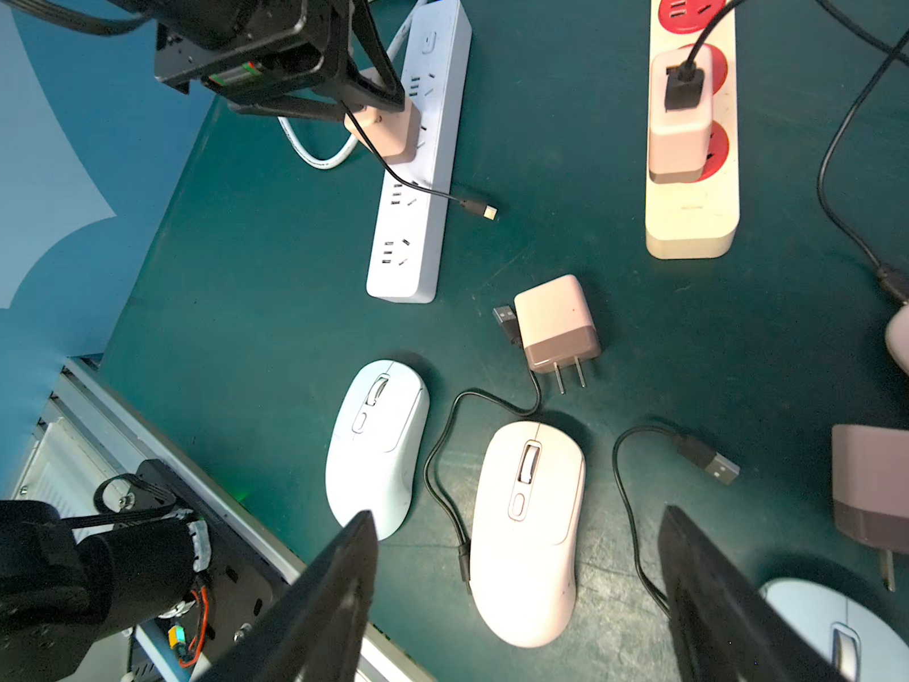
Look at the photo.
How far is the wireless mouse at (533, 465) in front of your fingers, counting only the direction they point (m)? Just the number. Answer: 0.092
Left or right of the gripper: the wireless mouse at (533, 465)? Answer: right
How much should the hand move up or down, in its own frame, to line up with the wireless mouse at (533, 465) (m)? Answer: 0.069 down
